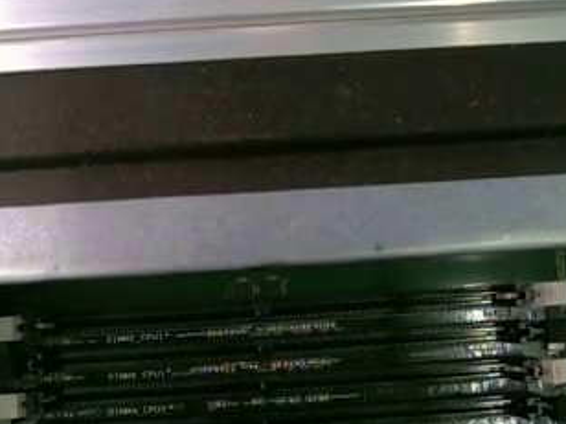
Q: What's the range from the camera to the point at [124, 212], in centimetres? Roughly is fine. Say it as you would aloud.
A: Six centimetres
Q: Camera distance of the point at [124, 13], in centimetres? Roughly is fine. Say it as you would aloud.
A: Twenty-four centimetres
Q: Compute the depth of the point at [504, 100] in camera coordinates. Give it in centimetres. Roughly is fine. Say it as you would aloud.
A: Seven centimetres
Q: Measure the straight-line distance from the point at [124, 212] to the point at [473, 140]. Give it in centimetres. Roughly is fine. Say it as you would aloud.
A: Three centimetres
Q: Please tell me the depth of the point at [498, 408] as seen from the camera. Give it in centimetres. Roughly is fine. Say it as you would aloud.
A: Twenty-one centimetres
